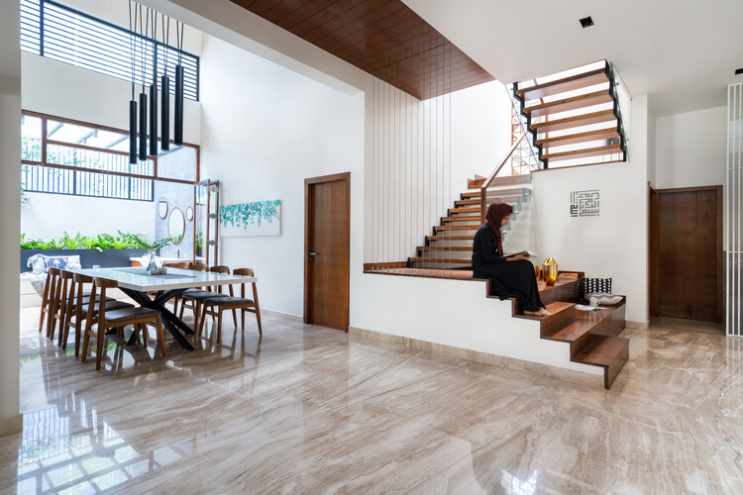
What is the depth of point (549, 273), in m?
4.883
